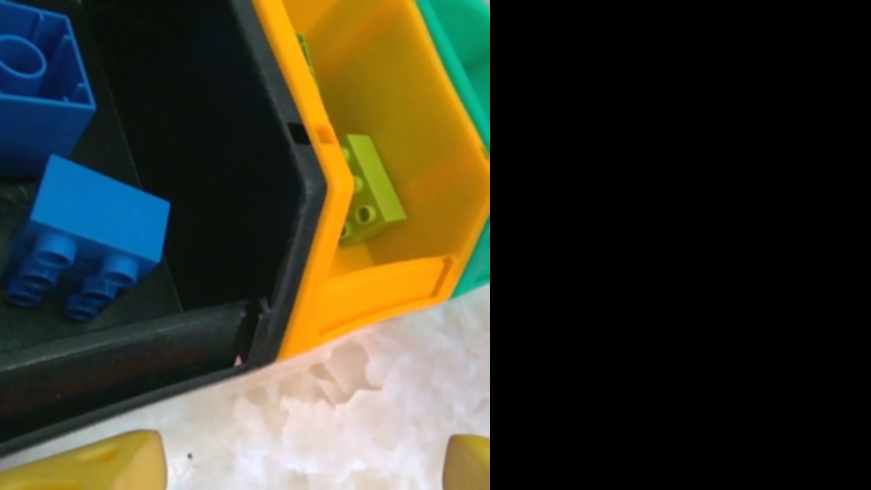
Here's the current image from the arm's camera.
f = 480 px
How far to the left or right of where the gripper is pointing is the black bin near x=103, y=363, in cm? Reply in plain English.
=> For the black bin near x=103, y=363: 4.9 centimetres left.
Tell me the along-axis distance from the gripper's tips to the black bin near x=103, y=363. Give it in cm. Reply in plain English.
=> Close to 2.7 centimetres.
